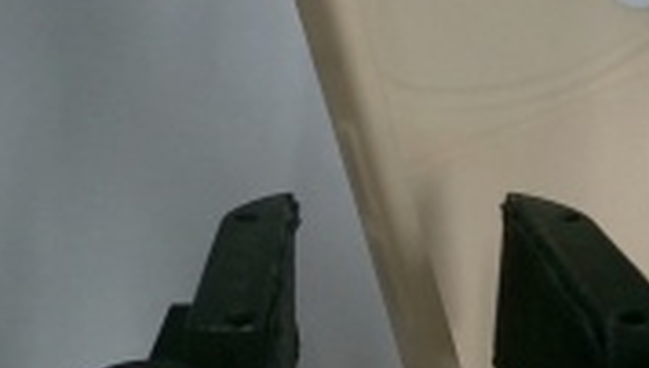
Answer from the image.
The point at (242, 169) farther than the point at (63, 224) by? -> About 2.7 centimetres
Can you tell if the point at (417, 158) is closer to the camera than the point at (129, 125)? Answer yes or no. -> Yes
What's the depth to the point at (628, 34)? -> About 13.6 centimetres
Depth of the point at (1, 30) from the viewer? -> About 17.1 centimetres
